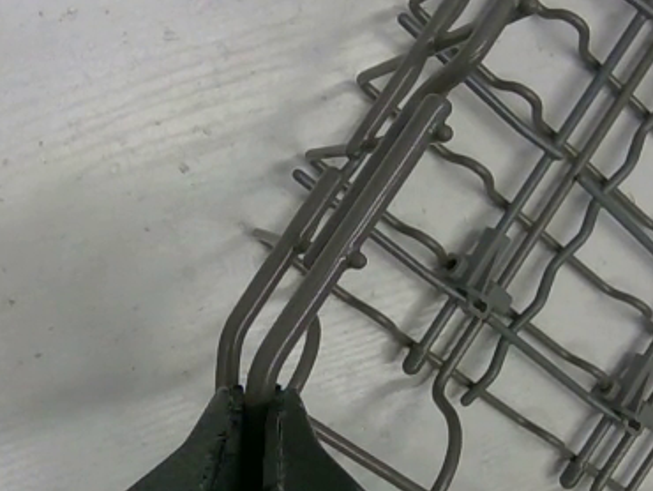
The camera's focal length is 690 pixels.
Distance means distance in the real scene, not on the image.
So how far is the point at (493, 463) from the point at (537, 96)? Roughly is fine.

0.13 meters.

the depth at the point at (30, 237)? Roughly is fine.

0.20 meters.

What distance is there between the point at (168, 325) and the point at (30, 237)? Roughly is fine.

0.05 meters.

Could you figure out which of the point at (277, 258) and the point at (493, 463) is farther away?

The point at (493, 463).

